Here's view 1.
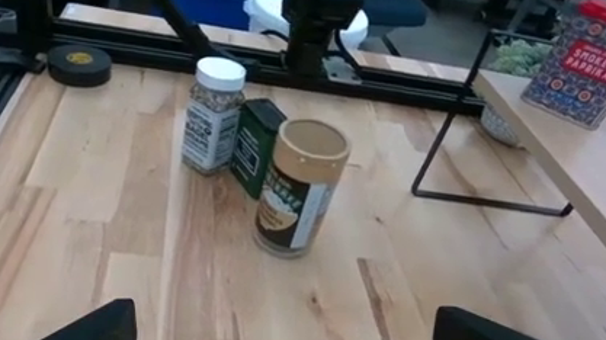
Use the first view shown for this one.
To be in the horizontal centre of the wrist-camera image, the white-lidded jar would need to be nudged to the right.
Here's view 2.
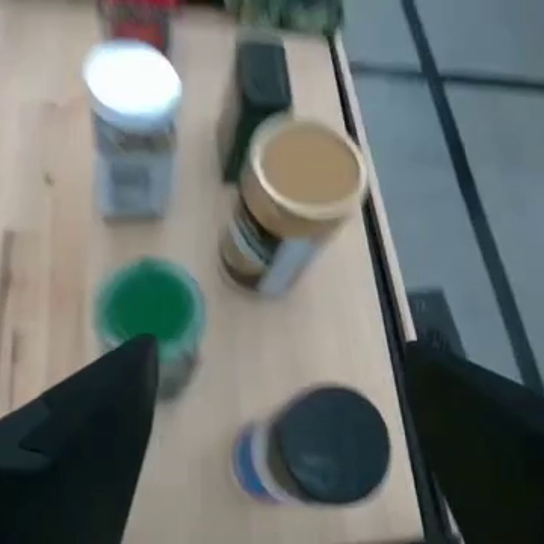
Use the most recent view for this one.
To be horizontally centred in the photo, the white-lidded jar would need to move right.
